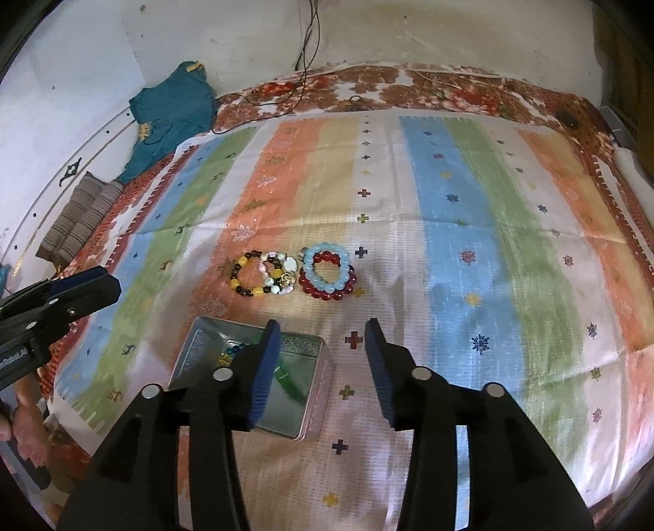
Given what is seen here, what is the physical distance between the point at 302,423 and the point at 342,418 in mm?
66

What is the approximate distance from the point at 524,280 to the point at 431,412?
0.302 m

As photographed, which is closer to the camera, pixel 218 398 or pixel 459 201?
pixel 218 398

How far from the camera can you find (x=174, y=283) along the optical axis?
1.155 ft

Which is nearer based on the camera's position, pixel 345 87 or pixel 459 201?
pixel 459 201

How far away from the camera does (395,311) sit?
26.9 cm

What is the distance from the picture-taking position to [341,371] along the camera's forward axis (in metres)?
0.244

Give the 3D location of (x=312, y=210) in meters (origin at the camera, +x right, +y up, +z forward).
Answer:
(-0.023, 0.090, 0.387)

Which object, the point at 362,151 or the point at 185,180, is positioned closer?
the point at 362,151

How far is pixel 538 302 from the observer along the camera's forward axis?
233 millimetres

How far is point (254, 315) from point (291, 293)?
2.19 inches

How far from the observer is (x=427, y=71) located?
615 mm

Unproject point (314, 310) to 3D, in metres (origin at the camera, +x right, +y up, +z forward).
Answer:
(-0.014, -0.050, 0.293)

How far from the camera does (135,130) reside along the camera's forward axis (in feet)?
2.575

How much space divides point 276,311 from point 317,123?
51.1 cm

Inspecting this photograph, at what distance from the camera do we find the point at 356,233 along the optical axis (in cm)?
34.0

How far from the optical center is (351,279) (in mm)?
299

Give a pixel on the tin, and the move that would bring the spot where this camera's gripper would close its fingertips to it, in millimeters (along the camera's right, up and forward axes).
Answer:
(315, 421), offset (-11, -95, 57)
